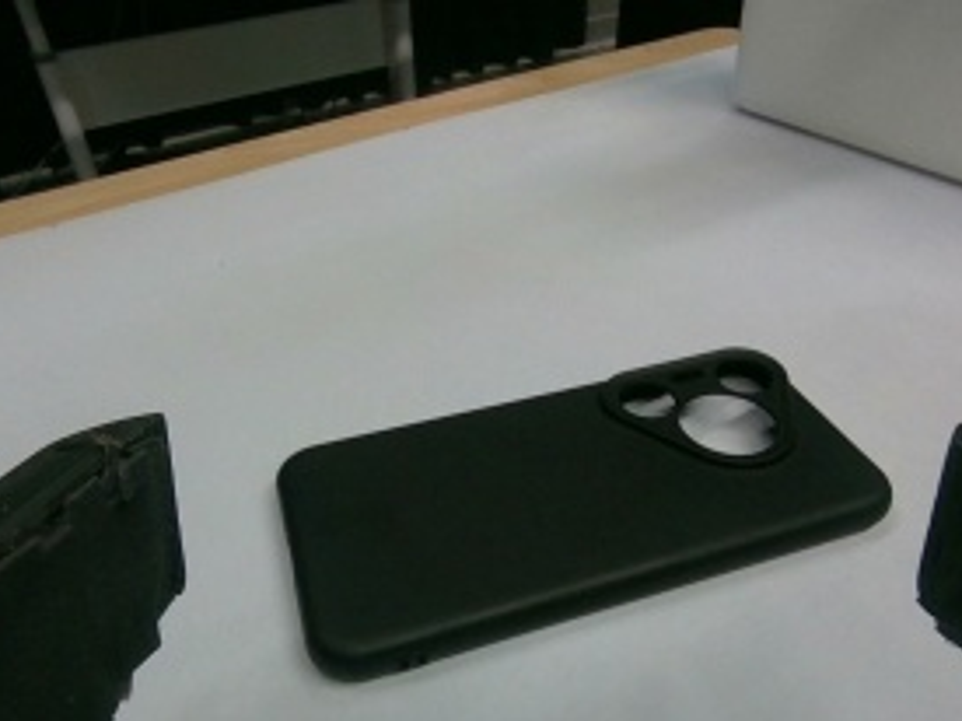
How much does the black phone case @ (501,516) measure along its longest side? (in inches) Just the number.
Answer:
6.3
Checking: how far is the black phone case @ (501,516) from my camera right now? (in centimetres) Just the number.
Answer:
20.0
